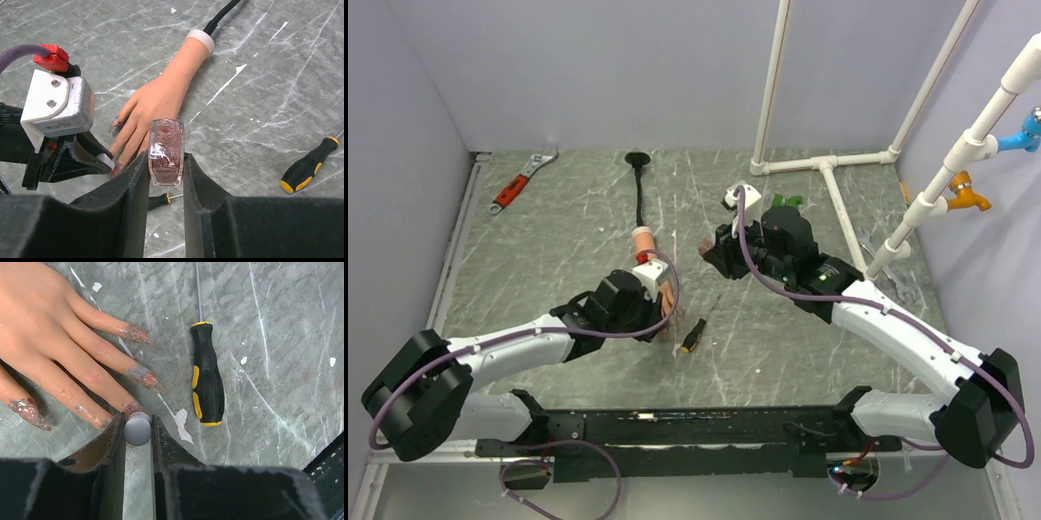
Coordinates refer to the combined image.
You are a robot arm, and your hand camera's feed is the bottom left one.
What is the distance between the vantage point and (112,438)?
9.8 cm

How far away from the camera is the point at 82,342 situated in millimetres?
157

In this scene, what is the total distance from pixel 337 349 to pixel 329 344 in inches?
0.50

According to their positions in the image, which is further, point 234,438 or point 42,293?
point 234,438

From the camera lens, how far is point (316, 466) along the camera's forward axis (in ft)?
0.85

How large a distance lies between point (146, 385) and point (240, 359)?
98 mm

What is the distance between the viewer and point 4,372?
0.469 ft

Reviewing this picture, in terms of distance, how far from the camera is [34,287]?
0.14 metres

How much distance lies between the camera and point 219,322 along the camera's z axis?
0.694 ft

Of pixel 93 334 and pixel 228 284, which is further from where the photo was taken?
pixel 228 284

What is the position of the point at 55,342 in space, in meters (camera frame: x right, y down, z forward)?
(-0.076, -0.031, 0.143)

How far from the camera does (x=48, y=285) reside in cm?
14.1

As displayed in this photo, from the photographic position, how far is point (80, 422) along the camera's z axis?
0.18 metres

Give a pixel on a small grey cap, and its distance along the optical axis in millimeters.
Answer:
(138, 430), 123 millimeters

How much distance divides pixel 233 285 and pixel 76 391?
0.17 meters

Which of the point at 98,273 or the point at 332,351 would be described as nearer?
the point at 98,273

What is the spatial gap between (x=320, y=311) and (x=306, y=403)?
94 mm

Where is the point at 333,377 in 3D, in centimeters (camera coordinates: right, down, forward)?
(16.8, -1.4, 25.9)
